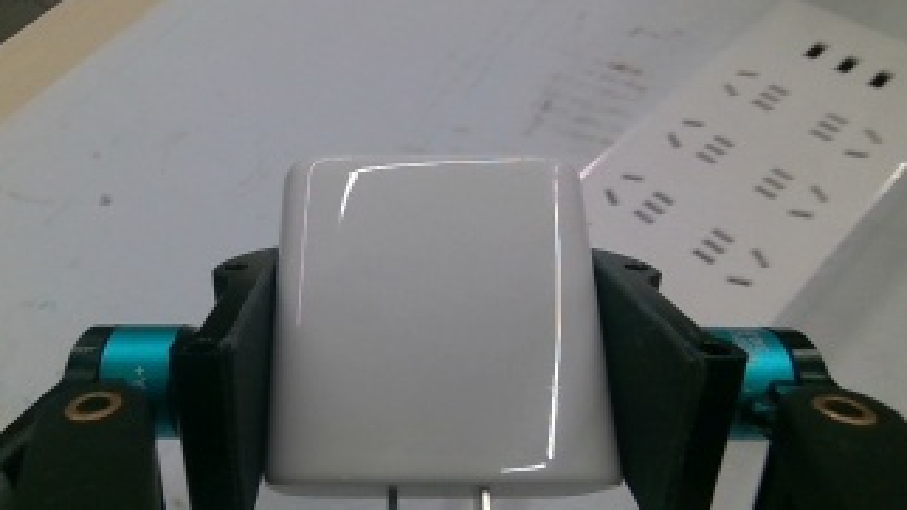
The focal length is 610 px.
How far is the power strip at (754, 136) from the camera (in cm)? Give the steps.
True size ≈ 8.7 cm
Endpoints: (690, 81), (854, 223)
Size in the image = √((854 − 690)² + (223 − 81)²) = 217 px
Depth = focal length × true size / size in the image = 610 × 8.7 / 217 = 24.5 cm
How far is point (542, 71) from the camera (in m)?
0.32
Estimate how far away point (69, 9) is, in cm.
39.3
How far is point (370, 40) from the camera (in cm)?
34.0
